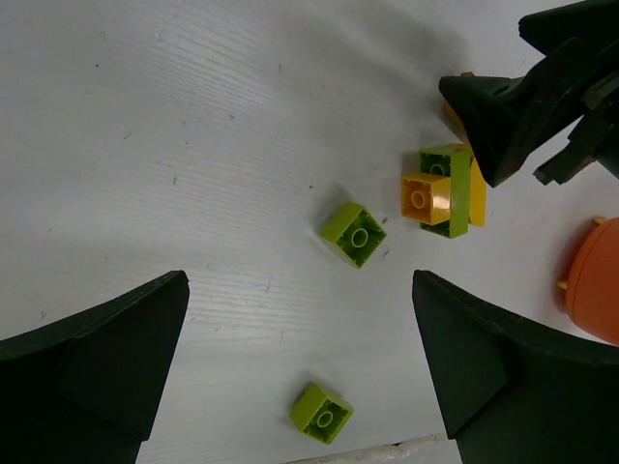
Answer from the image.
From the lime green brick located at column 353, row 233 to the orange bowl located at column 594, row 280 it is 318 mm.
The actual distance between point column 303, row 423 and point column 417, row 375 is close to 136 mm.
Relative to the camera, the lime green brick located at column 353, row 233 sits at a depth of 246 mm.
Of the two, point column 303, row 423 and the orange bowl located at column 594, row 280, the farther is the orange bowl located at column 594, row 280.
Comparing point column 556, row 411 with point column 309, row 176, the object at greater depth is point column 309, row 176.
From the camera, point column 417, row 375 is more distant than point column 5, row 175 by 187 mm.
Point column 53, row 257 sits 185 mm from the camera.
Relative to the camera, point column 78, row 175 sits at a depth of 181 mm.
